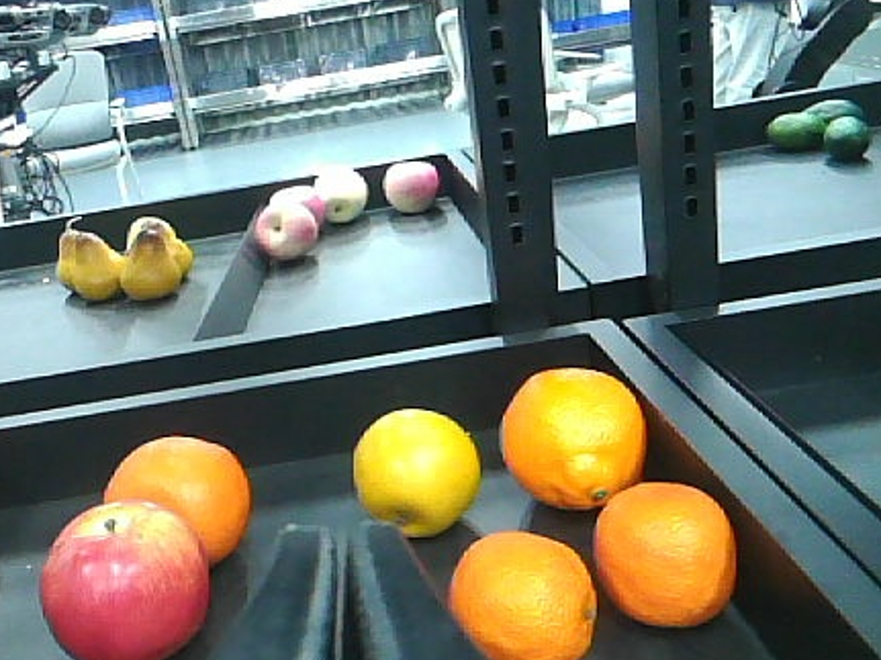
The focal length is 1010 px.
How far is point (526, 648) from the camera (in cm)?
50.4
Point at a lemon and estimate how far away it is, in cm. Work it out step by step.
Location: (415, 466)
Edge pixels: (416, 409), (416, 536)
Size in the image = 536 − 409 = 127 px
Actual size ≈ 8.3 cm
Depth = focal length × actual size ÷ size in the image = 1010 × 8.3 ÷ 127 = 66.0 cm
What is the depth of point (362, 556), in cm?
11.0
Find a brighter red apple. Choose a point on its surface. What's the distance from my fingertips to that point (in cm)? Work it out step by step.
Where the fingertips would meet: pixel (331, 603), depth ≈ 12.0 cm
Brighter red apple: pixel (125, 573), depth ≈ 55.9 cm
Forward = object depth − fingertip depth = 55.9 − 12.0 = 43.9 cm
Right of the fingertips ≈ -11.3 cm
Down from the fingertips ≈ 9.2 cm
Distance = √(forward² + right² + down²) = √(43.9² + (-11.3)² + 9.2²) = 46.3 cm
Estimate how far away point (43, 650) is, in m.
0.631
